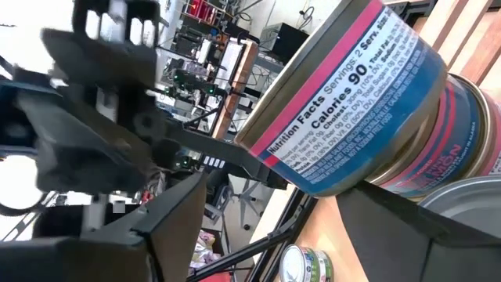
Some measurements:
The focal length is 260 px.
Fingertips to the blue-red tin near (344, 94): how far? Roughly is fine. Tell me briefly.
Roughly 5 centimeters.
